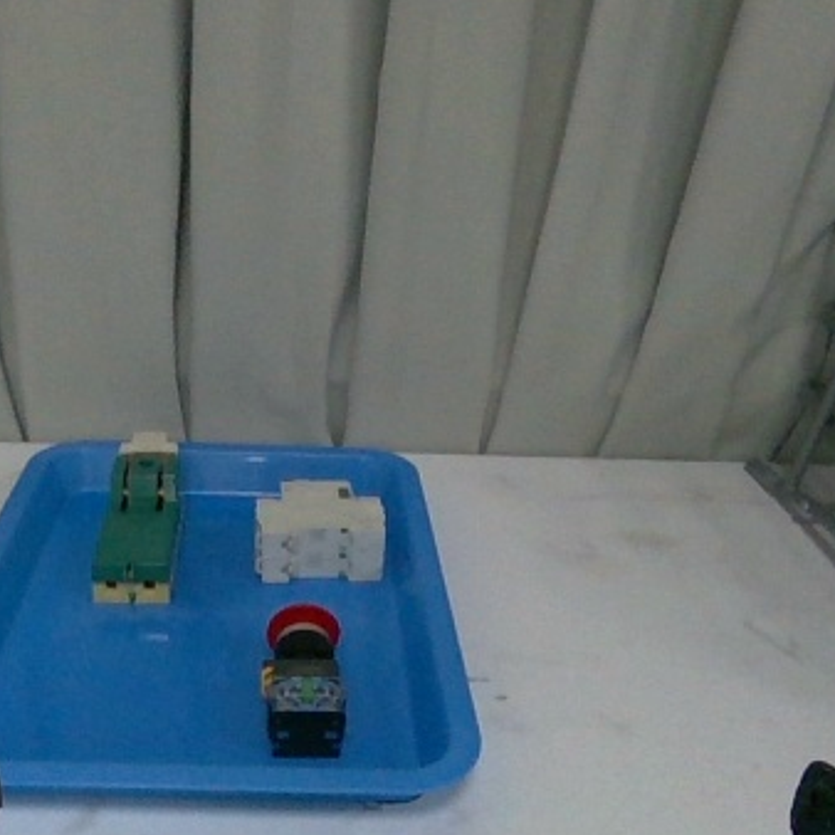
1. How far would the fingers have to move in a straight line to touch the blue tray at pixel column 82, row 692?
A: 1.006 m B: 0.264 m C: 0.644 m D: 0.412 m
D
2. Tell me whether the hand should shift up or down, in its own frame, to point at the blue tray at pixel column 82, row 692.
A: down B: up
A
